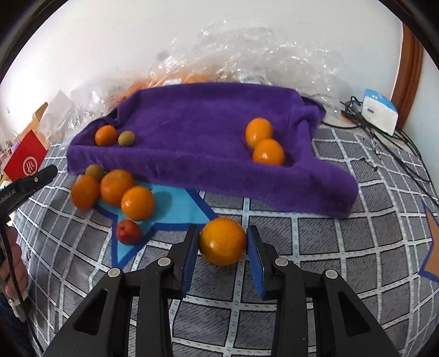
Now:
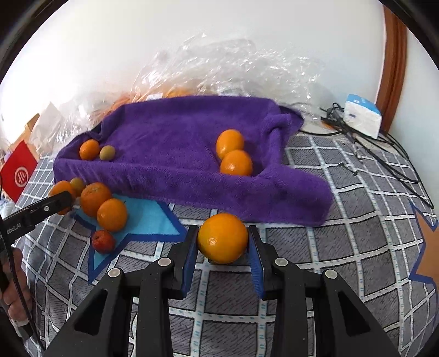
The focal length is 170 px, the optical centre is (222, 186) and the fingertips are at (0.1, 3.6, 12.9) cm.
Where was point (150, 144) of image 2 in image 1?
[173, 130]
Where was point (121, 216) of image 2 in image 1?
[147, 204]
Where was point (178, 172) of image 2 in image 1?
[207, 160]
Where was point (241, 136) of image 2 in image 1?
[270, 125]
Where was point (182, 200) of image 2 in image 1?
[213, 188]
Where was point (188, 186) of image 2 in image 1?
[218, 174]
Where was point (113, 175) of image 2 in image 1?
[135, 161]
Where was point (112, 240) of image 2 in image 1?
[139, 230]
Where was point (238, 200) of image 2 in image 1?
[273, 189]
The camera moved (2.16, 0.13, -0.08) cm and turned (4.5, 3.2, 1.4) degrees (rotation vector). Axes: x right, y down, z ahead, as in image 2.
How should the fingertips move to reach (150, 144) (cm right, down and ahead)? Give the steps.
In image 1: (173, 130)
Lens distortion: too large to triangulate
Depth ~ 23.2 cm
Right of the camera ~ -10.8 cm
Down from the camera ~ -6.3 cm
Offset = (right, down, depth) - fingertips = (-10.8, -6.3, 23.2) - (0.1, 3.6, 12.9) = (-10.9, -9.9, 10.3) cm
Between the fingers? no
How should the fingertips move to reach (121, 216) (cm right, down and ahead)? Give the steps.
In image 1: (147, 204)
Lens distortion: too large to triangulate
Depth ~ 13.6 cm
Right of the camera ~ -9.5 cm
Down from the camera ~ 2.8 cm
Offset = (right, down, depth) - fingertips = (-9.5, 2.8, 13.6) - (0.1, 3.6, 12.9) = (-9.6, -0.8, 0.7) cm
Between the fingers? no
